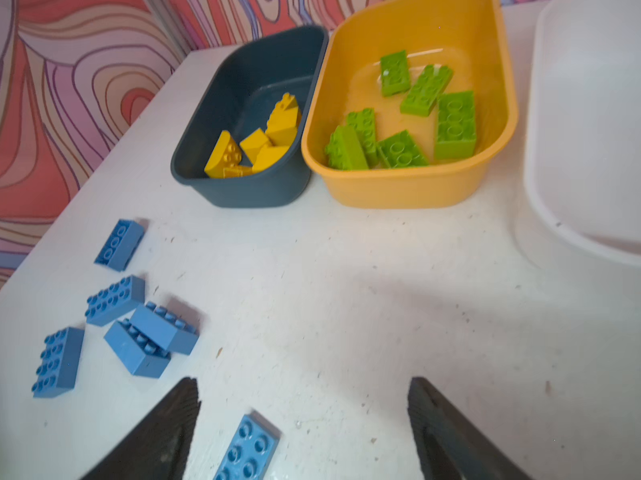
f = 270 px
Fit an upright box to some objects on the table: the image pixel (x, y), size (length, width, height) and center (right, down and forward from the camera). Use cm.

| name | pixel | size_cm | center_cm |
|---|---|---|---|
| blue toy brick | [140, 356] | [6.2, 2.7, 3.2] | [-17.9, 10.1, 25.7] |
| blue toy brick | [169, 332] | [6.3, 2.7, 3.2] | [-15.1, 8.1, 25.9] |

